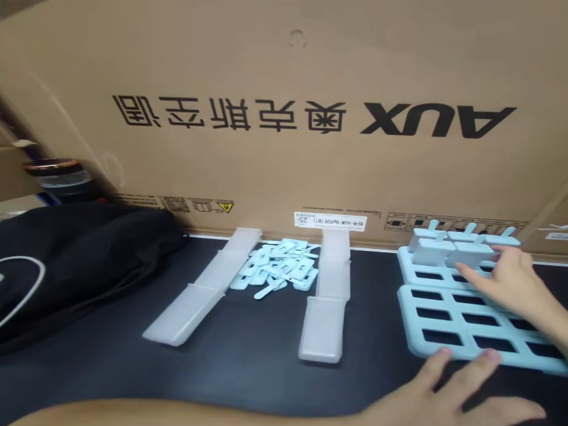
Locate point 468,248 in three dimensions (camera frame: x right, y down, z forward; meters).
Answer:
(0.308, 0.078, 0.309)

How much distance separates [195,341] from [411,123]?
48.9cm

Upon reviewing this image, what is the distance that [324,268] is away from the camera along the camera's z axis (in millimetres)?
351

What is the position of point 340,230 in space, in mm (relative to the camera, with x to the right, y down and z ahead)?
(112, 47, 414)

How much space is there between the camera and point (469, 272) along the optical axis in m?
0.28

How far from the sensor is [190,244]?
1.686 feet

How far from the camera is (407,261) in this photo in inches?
14.66

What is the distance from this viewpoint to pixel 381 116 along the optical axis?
28.9 centimetres

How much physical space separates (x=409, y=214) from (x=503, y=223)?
0.18 m

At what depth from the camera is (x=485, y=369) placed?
0.16m

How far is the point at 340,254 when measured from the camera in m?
0.37

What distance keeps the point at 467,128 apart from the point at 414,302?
33.9 centimetres

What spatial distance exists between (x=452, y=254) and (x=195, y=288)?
1.438 ft

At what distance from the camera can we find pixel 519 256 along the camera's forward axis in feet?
0.85

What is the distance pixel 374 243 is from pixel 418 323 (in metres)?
0.23

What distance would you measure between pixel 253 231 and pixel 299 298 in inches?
8.24

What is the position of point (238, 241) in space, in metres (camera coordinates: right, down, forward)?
(-0.087, 0.076, 0.454)

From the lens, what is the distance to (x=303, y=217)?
0.44 meters
